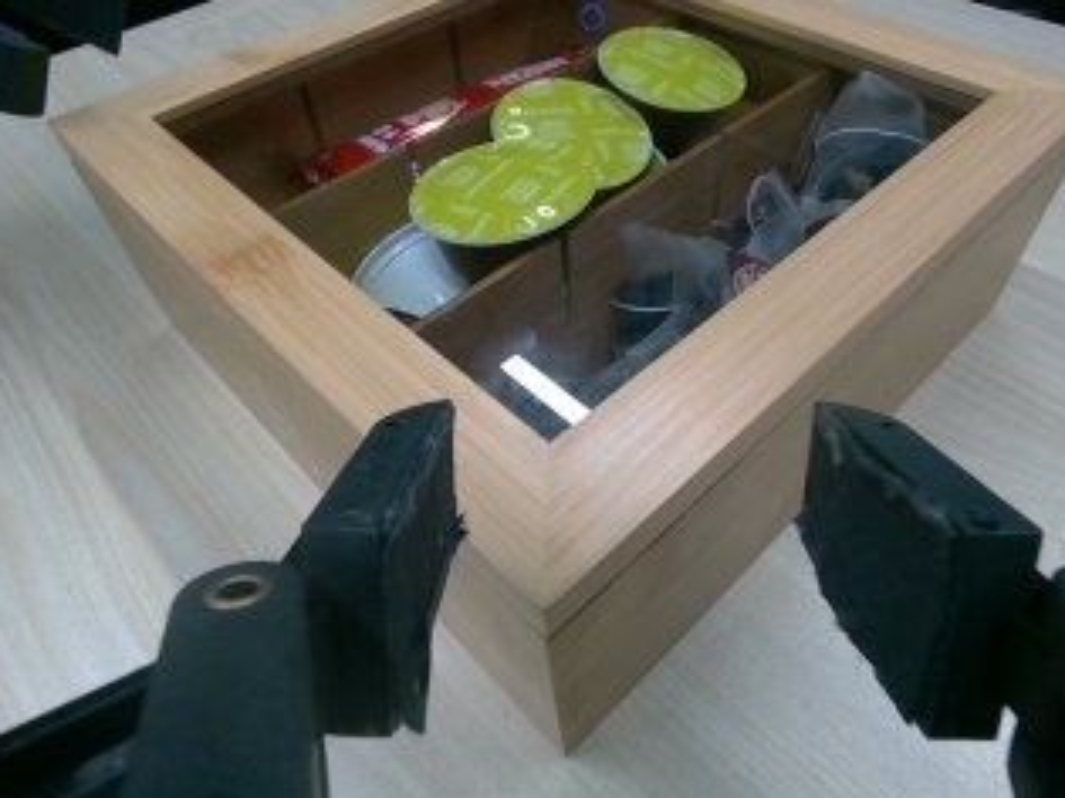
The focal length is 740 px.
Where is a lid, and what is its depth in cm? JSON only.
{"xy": [671, 69], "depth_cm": 25.6}
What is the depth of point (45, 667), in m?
0.204
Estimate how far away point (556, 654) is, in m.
0.134
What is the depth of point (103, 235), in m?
0.336
